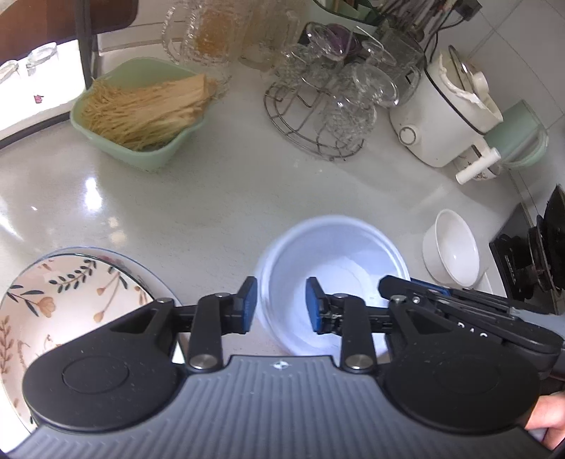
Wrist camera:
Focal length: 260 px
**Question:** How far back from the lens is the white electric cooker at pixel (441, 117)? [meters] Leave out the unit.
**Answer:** 0.361

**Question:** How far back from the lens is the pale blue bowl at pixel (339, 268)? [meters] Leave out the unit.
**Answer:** 0.215

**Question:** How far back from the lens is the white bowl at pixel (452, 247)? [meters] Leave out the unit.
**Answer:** 0.373

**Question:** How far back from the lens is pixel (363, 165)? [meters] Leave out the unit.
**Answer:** 0.384

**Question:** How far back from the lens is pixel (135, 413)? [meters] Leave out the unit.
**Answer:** 0.037

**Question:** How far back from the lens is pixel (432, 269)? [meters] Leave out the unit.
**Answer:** 0.329

